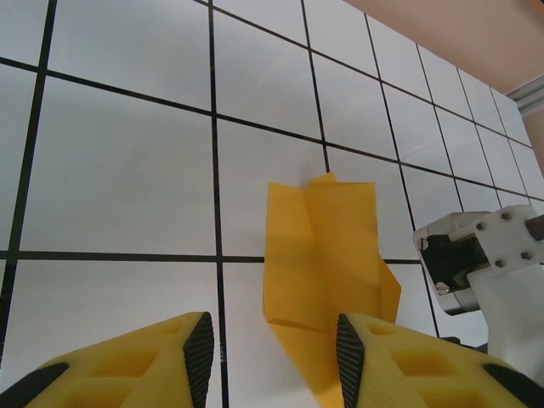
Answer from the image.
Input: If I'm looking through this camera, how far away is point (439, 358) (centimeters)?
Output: approximately 6.8cm
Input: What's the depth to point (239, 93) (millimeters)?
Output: approximately 250mm
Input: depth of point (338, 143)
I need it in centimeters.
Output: approximately 29.5cm
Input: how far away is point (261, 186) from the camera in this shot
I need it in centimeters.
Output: approximately 23.4cm
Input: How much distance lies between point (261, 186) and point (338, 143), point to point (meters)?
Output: approximately 0.099m
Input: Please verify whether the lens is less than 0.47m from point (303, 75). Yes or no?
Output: yes
